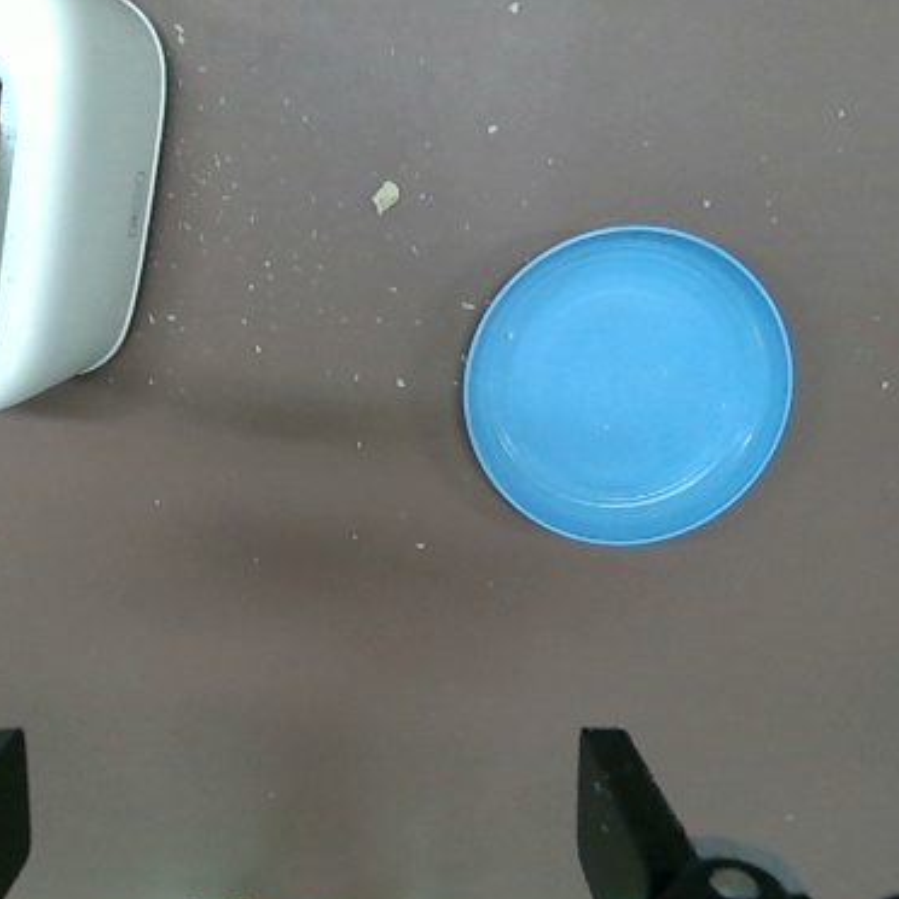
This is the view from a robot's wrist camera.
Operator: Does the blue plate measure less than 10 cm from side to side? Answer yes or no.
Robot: no
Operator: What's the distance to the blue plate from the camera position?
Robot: 58.5 cm
